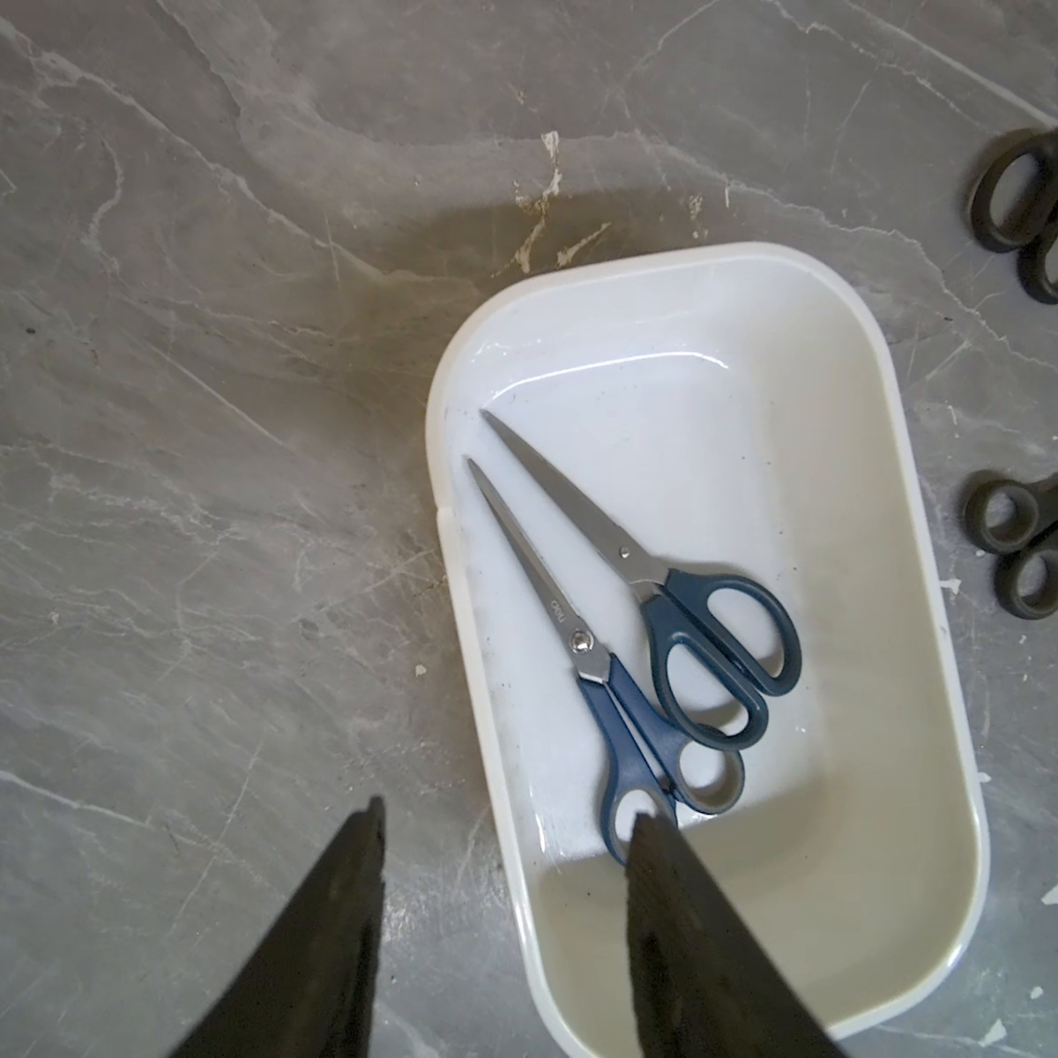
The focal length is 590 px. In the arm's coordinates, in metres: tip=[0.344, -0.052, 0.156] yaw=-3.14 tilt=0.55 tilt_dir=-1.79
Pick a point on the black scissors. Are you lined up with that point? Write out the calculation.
Black scissors: pixel (1055, 509)
Spot straight below the gripper: (450, 671)
Error right in the image: about 0.283 m
Error up in the image: about 0.065 m
Image right, in the arm's axes = (cos(yaw), sin(yaw)) = (cos(-3.14), sin(-3.14)) = (-1.000, -0.002)
Image up, in the arm's axes = (-sin(yaw), cos(yaw)) = (0.002, -1.000)
Move = error right * image right + error up * image up = 0.283 * (-1.000, -0.002) + 0.065 * (0.002, -1.000) = (-0.283, -0.066) m
Goal = tip + move = (0.344, -0.052) + (-0.283, -0.066) = (0.061, -0.118) m
Distance to move = sqrt((-0.283)^2 + (-0.066)^2) = 0.291 m
Lined up (within 0.02 m)? 0.291 >= 0.02, so no
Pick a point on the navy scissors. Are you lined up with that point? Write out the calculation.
Navy scissors: pixel (621, 707)
Spot straight below the gripper: (450, 671)
Error right in the image: about 0.071 m
Error up in the image: about -0.015 m
Image right, in the arm's axes = (cos(yaw), sin(yaw)) = (cos(-3.14), sin(-3.14)) = (-1.000, -0.002)
Image up, in the arm's axes = (-sin(yaw), cos(yaw)) = (0.002, -1.000)
Move = error right * image right + error up * image up = 0.071 * (-1.000, -0.002) + (-0.015) * (0.002, -1.000) = (-0.071, 0.015) m
Goal = tip + move = (0.344, -0.052) + (-0.071, 0.015) = (0.273, -0.037) m
Distance to move = sqrt((-0.071)^2 + 0.015^2) = 0.073 m
Lined up (within 0.02 m)? 0.073 >= 0.02, so no
